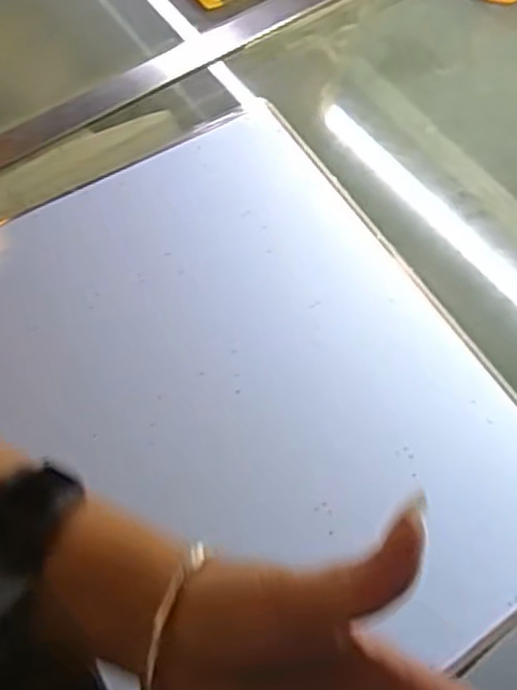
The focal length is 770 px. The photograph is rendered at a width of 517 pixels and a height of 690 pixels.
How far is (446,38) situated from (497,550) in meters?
0.502

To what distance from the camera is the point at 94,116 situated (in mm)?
619

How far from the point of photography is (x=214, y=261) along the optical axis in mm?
592

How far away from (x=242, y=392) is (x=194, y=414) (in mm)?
37

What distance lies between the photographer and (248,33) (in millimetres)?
678

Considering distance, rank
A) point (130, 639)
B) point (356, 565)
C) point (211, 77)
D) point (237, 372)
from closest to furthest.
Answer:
1. point (356, 565)
2. point (130, 639)
3. point (237, 372)
4. point (211, 77)

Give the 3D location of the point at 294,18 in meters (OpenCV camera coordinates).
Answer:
(0.035, -0.308, 0.698)

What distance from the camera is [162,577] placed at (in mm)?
327

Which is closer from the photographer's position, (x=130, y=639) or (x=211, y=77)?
(x=130, y=639)

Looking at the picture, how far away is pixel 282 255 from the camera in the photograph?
1.994 ft

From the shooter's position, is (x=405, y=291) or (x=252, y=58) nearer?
(x=405, y=291)

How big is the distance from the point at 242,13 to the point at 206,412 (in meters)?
0.379

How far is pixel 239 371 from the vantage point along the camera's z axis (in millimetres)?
566

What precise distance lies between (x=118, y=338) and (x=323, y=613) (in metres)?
0.304

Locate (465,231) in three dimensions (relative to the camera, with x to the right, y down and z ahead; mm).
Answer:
(244, -141, 950)

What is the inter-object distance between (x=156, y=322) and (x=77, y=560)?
25.3cm

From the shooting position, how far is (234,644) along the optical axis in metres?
0.309

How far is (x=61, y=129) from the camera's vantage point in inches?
23.84

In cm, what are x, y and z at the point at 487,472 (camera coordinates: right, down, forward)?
(15.1, 8.1, 56.4)

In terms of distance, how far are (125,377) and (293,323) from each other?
132mm

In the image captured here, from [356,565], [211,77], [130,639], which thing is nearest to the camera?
[356,565]

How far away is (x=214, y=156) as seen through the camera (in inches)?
24.48

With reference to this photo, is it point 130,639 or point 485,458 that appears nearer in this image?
point 130,639
